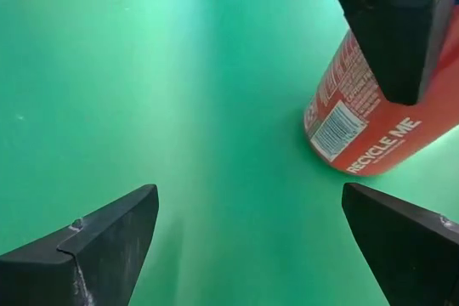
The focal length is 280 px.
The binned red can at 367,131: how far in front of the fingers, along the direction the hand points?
I'd say 0.026 m.

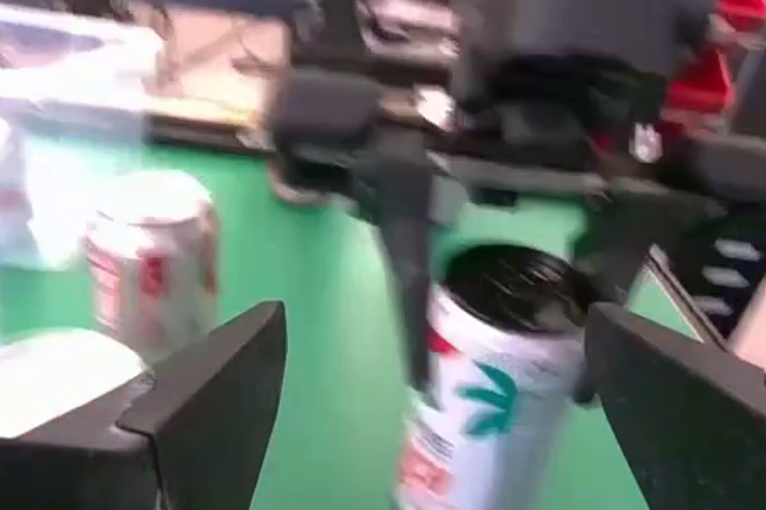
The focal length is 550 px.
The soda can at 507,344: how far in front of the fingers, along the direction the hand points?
I'd say 0.051 m.

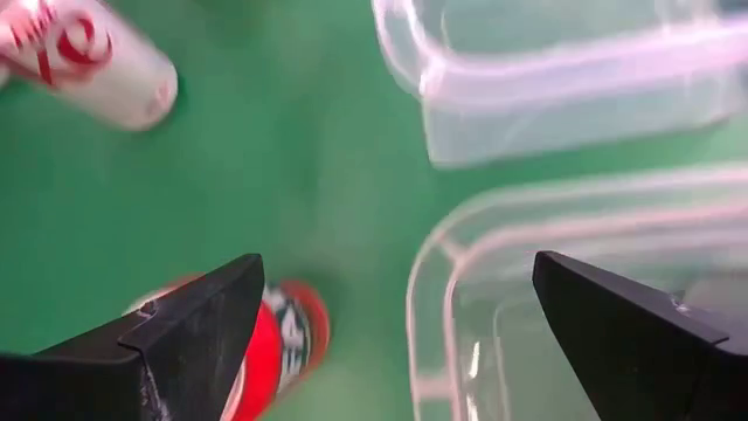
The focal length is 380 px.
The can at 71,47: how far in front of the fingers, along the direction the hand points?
I'd say 0.139 m.

